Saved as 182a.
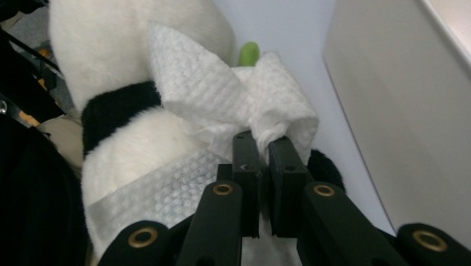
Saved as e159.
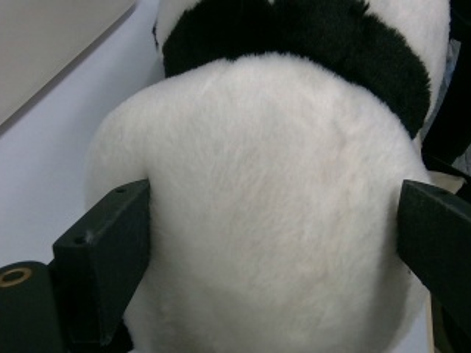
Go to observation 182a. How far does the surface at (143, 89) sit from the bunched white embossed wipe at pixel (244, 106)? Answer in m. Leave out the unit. 0.082
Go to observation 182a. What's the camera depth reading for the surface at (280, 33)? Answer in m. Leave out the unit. 0.310
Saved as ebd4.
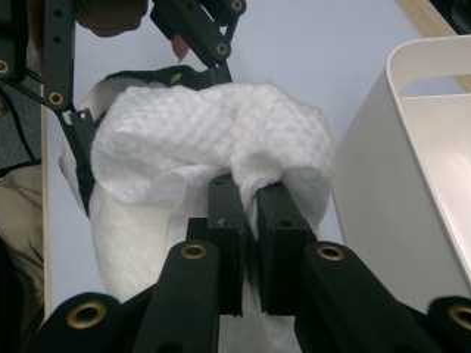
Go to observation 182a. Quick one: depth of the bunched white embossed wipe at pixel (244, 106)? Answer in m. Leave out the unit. 0.110
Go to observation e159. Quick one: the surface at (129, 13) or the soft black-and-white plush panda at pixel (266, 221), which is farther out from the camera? surface at (129, 13)
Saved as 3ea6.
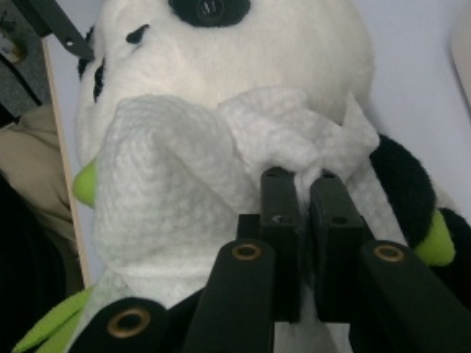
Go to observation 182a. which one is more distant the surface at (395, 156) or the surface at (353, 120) surface at (353, 120)
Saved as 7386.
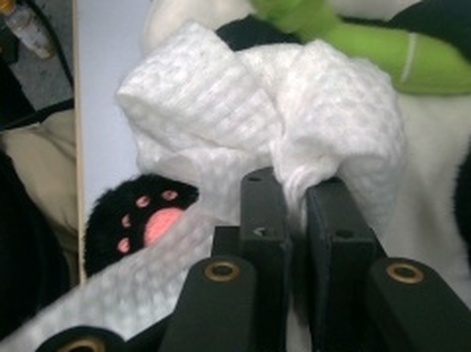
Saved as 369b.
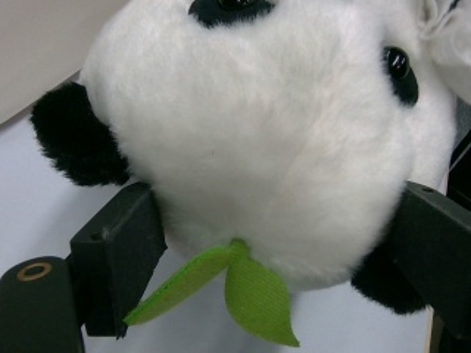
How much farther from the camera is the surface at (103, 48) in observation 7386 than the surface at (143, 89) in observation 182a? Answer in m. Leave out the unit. 0.149
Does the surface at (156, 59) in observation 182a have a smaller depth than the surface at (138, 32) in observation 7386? yes
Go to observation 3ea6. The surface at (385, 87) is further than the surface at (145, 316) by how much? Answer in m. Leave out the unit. 0.190
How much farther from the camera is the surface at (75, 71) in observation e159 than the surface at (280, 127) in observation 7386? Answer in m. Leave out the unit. 0.147
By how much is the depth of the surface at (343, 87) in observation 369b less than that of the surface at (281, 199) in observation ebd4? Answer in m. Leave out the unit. 0.020
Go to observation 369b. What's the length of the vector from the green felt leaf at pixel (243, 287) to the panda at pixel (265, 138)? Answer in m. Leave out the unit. 0.040
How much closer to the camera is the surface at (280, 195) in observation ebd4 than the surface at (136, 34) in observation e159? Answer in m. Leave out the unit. 0.186
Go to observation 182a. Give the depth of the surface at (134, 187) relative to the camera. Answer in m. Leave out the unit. 0.122
